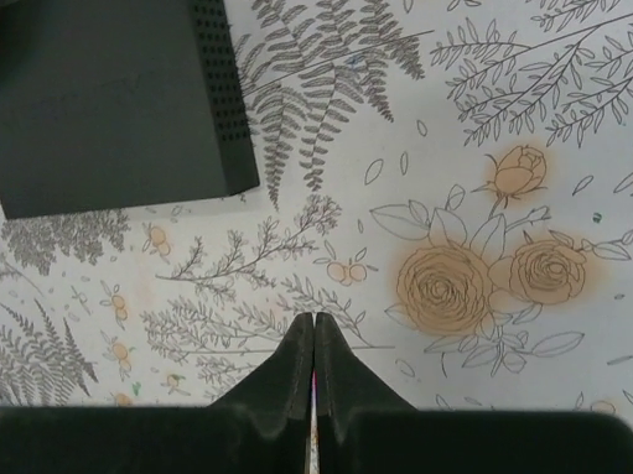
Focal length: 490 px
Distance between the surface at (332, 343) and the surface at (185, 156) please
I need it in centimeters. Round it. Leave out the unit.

13

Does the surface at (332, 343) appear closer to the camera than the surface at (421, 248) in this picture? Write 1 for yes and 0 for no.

1

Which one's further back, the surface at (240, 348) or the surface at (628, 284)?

surface at (240, 348)

